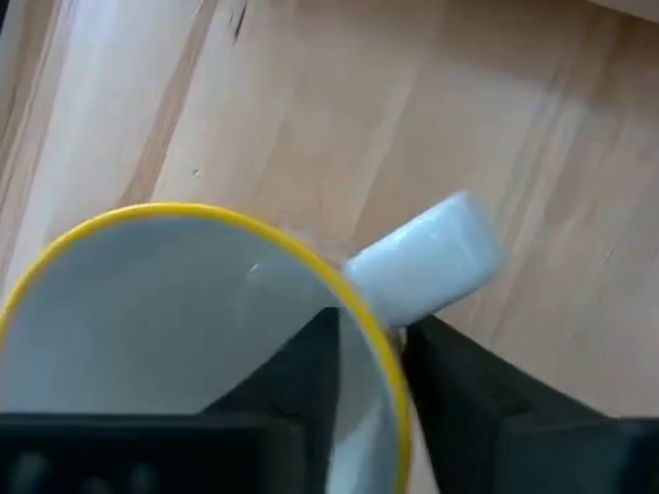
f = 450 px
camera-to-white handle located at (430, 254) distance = 0.093 m.
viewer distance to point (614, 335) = 0.163 m.
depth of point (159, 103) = 0.191 m.
